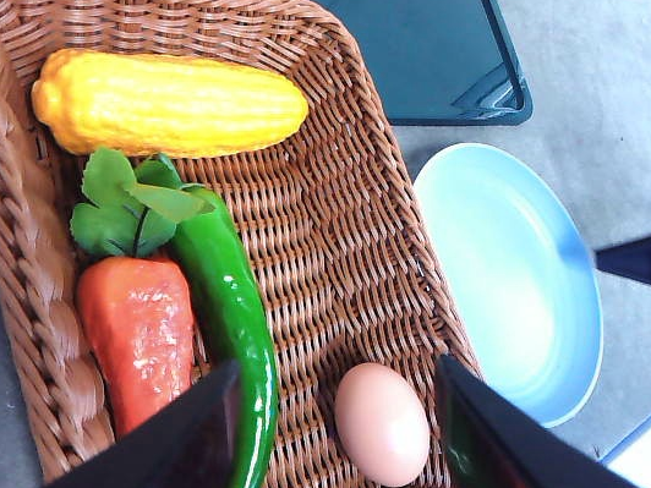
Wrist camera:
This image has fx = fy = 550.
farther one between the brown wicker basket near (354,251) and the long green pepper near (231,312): The brown wicker basket
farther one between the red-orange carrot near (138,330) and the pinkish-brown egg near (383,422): The pinkish-brown egg
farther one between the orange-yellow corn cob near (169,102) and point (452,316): Point (452,316)
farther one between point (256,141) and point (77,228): Point (256,141)
